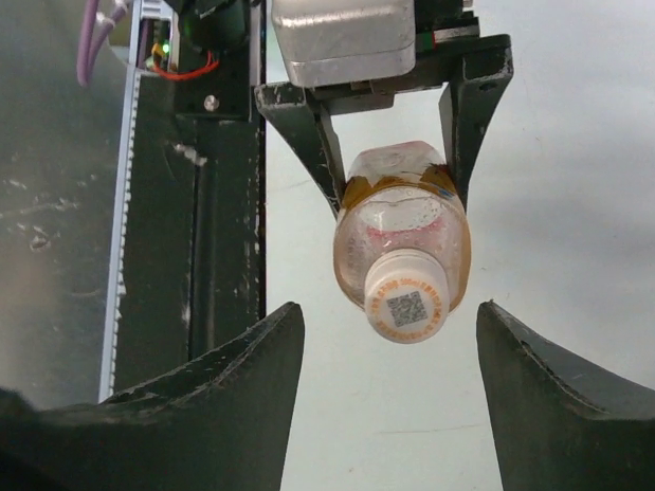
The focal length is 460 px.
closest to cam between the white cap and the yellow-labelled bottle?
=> The white cap.
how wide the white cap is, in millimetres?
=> 30 mm.
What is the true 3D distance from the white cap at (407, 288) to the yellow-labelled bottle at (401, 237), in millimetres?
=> 30 mm.
